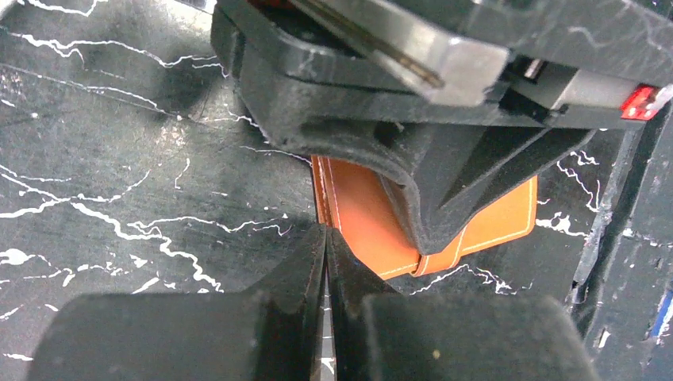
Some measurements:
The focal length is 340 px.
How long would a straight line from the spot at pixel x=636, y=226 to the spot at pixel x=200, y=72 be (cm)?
28.0 cm.
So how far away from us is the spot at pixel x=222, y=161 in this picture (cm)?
14.3 cm.
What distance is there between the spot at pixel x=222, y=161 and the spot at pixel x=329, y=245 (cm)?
6.0 cm.
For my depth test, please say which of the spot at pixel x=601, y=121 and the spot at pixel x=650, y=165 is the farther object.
The spot at pixel x=650, y=165.
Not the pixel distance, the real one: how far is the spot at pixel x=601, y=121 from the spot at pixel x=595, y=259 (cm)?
20.3 cm.
